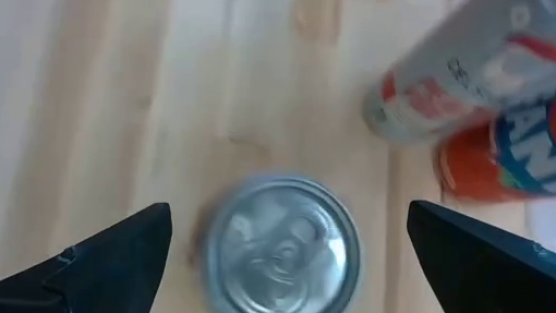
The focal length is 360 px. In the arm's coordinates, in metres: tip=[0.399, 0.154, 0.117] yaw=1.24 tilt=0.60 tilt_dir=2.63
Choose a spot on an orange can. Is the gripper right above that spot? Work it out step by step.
Orange can: at (540, 155)
Going straight down, the gripper lands at: (255, 234)
Offset right in the picture ~ 0.143 m
Offset up in the picture ~ 0.039 m
Picture right, in the arm's axes = (cos(yaw), sin(yaw)) = (cos(1.24), sin(1.24)) = (0.325, 0.946)
Picture up, in the arm's axes = (-sin(yaw), cos(yaw)) = (-0.946, 0.325)
Move = offset right * picture right + offset up * picture up = 0.143 * (0.325, 0.946) + 0.039 * (-0.946, 0.325) = (0.010, 0.148) m
Goal = tip + move = (0.399, 0.154) + (0.010, 0.148) = (0.409, 0.302) m
Length of the move = sqrt(0.010**2 + 0.148**2) = 0.148 m
Lined up (within 0.02 m)? 0.148 >= 0.02, so no
